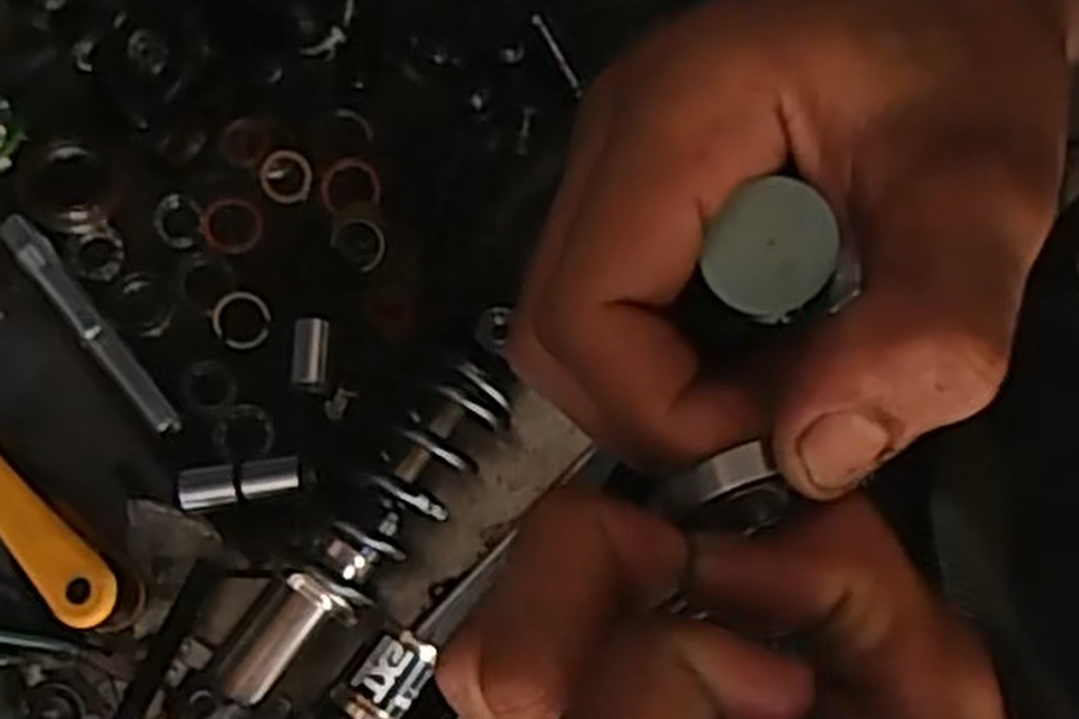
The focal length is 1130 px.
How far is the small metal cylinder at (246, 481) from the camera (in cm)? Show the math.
Endpoints: (176, 495), (302, 474)
Actual size ≈ 5.9 cm
Size in the image = sqrt((302 - 176)^2 + (495 - 474)^2) = 128 px
Depth = focal length * actual size / size in the image = 1130 * 5.9 / 128 = 52.1 cm
